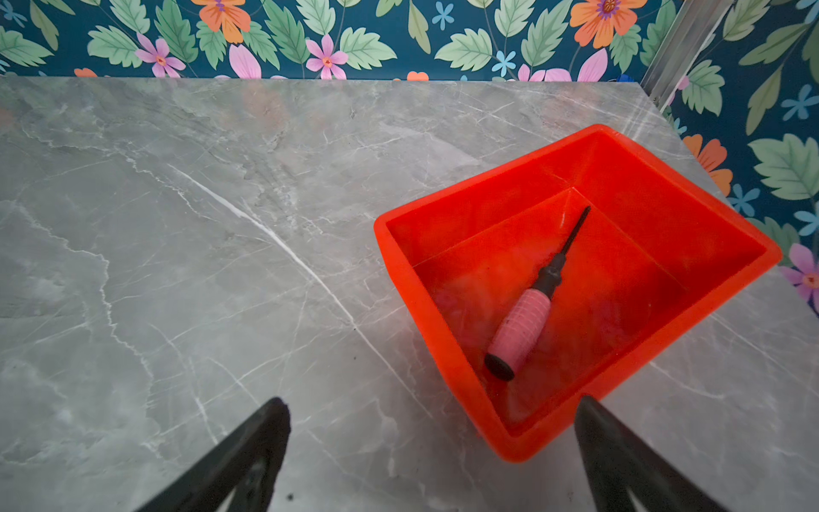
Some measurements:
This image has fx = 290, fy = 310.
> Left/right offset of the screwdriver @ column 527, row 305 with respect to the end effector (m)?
Best guess: 0.069 m to the right.
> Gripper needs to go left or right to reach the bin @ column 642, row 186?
Hmm, right.
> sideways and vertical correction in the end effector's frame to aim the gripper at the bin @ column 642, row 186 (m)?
Move 0.160 m to the right and 0.036 m up.
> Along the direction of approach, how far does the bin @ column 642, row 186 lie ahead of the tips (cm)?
Around 14.1 cm to go.
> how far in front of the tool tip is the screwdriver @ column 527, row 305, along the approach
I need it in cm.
About 8.4 cm along the axis.
